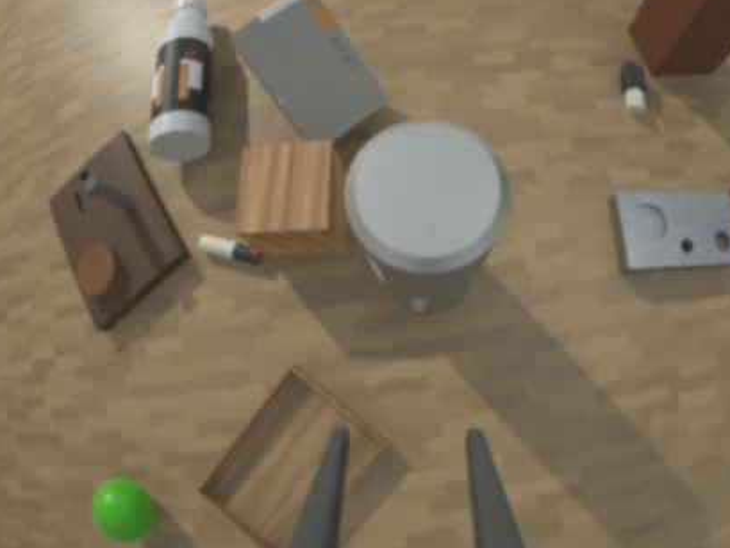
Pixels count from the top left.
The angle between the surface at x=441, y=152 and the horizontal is 0 degrees.
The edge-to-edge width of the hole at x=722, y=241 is 1.4 centimeters.
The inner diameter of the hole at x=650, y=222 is 2.4 centimeters.
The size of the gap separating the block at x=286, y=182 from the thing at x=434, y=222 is 2.5 centimeters.
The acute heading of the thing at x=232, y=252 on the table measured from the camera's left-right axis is 16 degrees.
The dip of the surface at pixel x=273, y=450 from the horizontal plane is 0 degrees.
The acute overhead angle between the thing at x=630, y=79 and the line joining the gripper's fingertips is 84 degrees.
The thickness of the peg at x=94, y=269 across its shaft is 3.5 centimeters.
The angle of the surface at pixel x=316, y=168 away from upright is 90 degrees.
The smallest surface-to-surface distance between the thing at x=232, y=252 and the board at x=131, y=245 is 0.9 centimeters.
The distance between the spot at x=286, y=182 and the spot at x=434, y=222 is 12.3 centimeters.
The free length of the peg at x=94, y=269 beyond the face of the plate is 1.0 centimeters.
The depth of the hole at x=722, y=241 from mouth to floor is 0.8 centimeters.
